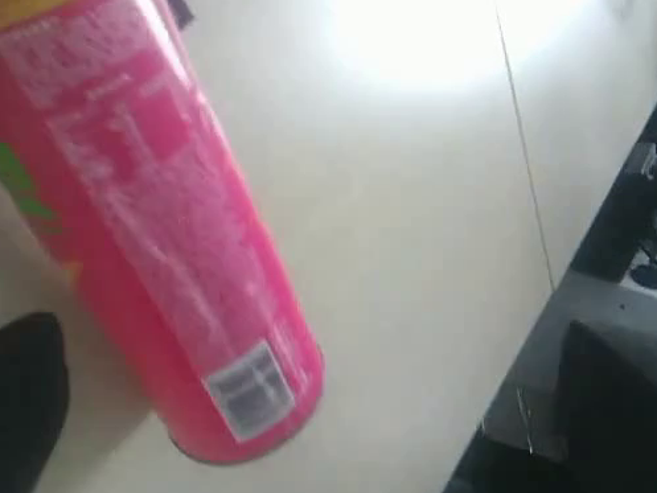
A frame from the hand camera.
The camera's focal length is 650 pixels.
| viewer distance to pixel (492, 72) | 55.9 cm |
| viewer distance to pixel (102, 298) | 18.9 cm |
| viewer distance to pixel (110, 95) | 16.2 cm |
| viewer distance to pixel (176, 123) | 17.6 cm |
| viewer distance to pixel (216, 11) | 30.4 cm |
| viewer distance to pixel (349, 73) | 38.7 cm |
